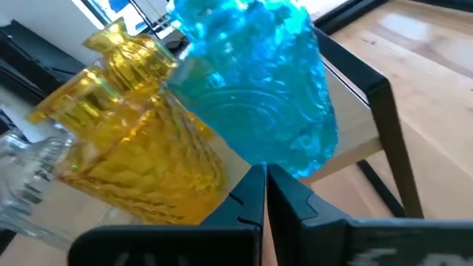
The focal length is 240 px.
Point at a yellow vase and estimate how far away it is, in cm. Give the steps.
Pixel: (142, 162)
Opposite edges: (105, 201), (160, 90)
Apparent size = sqrt((160 - 105)^2 + (201 - 90)^2) = 124 px
Real size: about 6.8 cm
Depth = focal length * real size / apparent size = 240 * 6.8 / 124 = 13.2 cm
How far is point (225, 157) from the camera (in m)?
0.18
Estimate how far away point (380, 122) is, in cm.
11.3
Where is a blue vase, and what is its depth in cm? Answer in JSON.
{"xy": [256, 63], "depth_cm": 9.6}
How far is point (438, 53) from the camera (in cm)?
33.2
